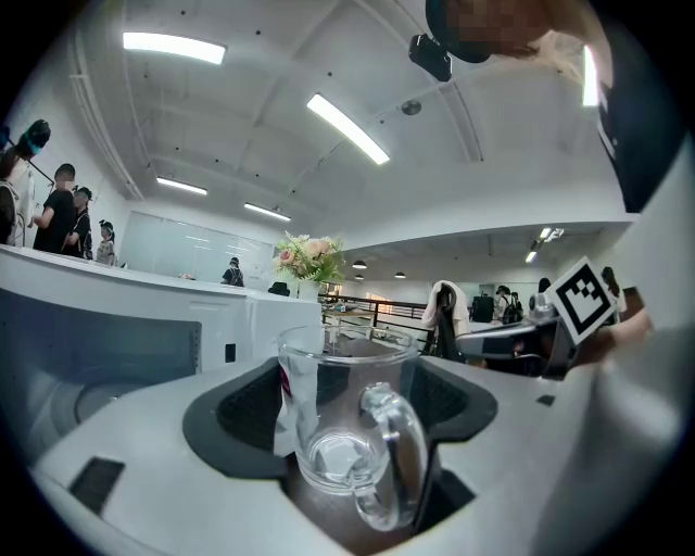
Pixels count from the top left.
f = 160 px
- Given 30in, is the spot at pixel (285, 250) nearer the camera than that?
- Yes.
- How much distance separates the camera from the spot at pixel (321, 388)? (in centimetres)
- It's roughly 6.6cm from the lens.
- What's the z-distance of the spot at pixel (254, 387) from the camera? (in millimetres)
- Looks like 61mm.
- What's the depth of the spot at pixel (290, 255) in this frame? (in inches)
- Close to 14.2in.
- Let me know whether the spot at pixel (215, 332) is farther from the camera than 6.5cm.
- Yes.
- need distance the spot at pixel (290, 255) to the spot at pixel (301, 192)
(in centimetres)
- About 475.7cm, straight-line.
